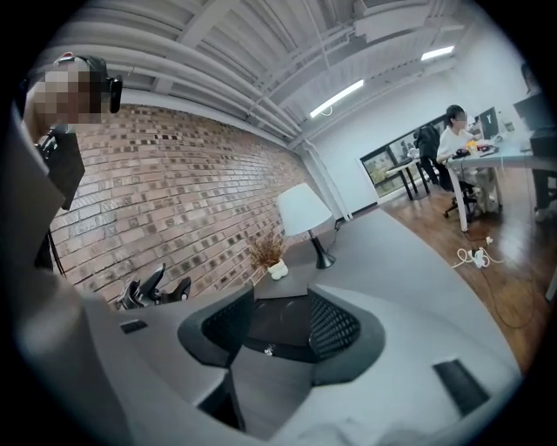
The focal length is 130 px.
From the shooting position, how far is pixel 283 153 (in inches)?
100.63

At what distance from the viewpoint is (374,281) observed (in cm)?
30.8

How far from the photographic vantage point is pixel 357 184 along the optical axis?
3098 millimetres

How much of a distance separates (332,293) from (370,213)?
3.120 ft

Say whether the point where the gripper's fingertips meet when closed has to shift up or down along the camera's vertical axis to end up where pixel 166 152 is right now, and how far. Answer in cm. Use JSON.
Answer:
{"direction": "up", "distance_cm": 52.4}

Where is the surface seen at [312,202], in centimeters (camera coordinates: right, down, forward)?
(12.7, -7.0, 48.5)

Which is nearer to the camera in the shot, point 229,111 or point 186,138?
point 186,138

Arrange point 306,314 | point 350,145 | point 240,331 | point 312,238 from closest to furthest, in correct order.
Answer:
point 240,331, point 306,314, point 312,238, point 350,145

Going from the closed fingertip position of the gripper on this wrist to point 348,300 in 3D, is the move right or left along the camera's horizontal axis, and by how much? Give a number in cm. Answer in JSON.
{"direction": "right", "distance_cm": 5.2}

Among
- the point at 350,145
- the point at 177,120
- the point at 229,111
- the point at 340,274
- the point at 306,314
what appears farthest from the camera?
the point at 350,145

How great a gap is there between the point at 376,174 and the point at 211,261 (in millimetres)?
4096

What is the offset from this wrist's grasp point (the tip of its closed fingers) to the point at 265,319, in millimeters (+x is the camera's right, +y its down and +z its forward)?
(-30, 211, 197)

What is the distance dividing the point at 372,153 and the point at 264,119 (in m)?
2.82

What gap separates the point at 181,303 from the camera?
0.07 meters

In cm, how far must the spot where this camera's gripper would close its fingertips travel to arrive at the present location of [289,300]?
28.9

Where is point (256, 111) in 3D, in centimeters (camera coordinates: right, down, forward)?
(-35.3, -167.9, 164.2)

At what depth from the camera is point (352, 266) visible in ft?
1.44

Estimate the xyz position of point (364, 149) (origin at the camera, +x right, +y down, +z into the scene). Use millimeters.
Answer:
(2180, -1845, 2785)

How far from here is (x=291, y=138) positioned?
2966 mm

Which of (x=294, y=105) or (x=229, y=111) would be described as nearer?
(x=229, y=111)

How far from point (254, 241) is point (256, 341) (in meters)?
0.81

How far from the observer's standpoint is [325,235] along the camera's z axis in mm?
951

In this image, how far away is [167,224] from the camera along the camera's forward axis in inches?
22.58

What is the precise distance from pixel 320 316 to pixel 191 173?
3.435 ft

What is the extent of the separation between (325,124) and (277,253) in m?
3.27

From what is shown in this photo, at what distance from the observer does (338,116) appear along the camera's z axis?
2.39m

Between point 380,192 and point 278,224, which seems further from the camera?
point 380,192
